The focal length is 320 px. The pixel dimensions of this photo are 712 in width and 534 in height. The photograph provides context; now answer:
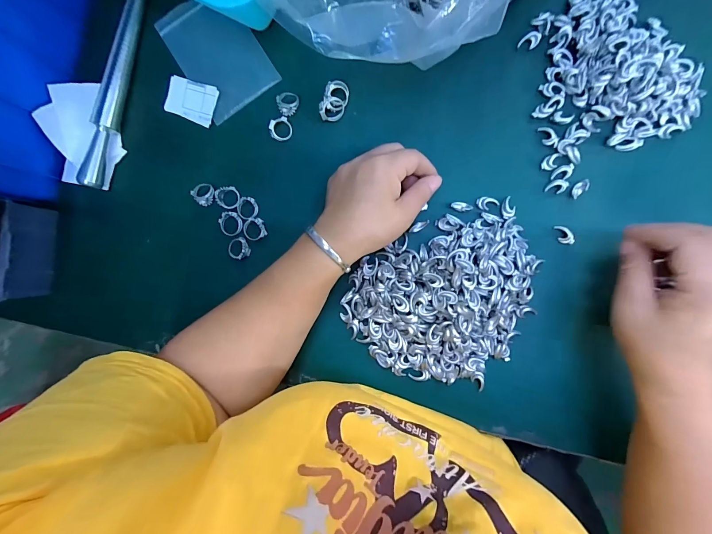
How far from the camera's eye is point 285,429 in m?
0.191

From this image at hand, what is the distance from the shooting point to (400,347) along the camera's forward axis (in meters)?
0.297

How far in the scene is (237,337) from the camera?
0.265m

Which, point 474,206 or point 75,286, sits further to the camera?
point 75,286

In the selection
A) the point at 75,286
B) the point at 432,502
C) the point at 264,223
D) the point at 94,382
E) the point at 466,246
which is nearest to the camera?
the point at 432,502

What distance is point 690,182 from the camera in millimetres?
298

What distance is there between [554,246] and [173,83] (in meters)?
0.403

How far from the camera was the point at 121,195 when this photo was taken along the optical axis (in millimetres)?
342

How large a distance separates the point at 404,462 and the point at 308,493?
0.072m

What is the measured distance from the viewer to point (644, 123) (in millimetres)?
286

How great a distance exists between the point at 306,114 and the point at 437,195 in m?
0.151

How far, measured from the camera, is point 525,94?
0.992ft

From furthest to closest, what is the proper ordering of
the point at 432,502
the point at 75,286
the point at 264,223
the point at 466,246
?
the point at 75,286, the point at 264,223, the point at 466,246, the point at 432,502

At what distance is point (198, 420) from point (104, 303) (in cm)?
23.2

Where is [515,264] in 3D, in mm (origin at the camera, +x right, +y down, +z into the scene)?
(141, -3, 288)

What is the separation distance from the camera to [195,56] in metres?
0.324

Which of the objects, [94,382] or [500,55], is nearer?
[94,382]

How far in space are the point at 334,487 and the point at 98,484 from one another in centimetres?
10.5

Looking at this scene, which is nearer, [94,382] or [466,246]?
[94,382]

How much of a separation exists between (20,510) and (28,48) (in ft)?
1.224

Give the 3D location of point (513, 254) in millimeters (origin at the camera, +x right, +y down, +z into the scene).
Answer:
(142, -11, 292)

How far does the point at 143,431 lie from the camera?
0.586 ft

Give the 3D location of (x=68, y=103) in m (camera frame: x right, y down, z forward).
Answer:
(-0.282, -0.160, 0.319)
